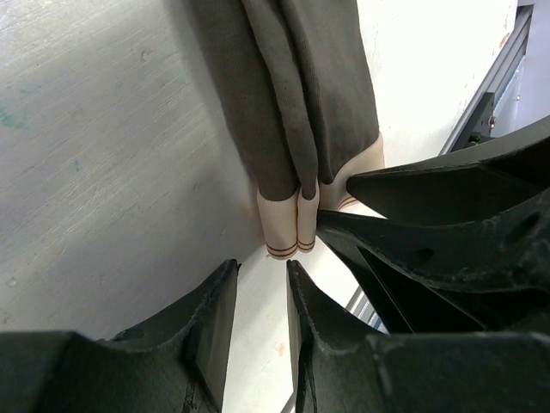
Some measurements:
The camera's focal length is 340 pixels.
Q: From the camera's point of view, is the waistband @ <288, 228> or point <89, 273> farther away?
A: waistband @ <288, 228>
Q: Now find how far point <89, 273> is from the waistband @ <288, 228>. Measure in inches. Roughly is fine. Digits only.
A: 3
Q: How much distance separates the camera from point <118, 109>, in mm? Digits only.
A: 99
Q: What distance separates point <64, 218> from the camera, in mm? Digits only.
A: 95
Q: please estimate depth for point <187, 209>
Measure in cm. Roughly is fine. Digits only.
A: 13
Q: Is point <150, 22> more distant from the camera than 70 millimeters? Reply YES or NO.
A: YES.
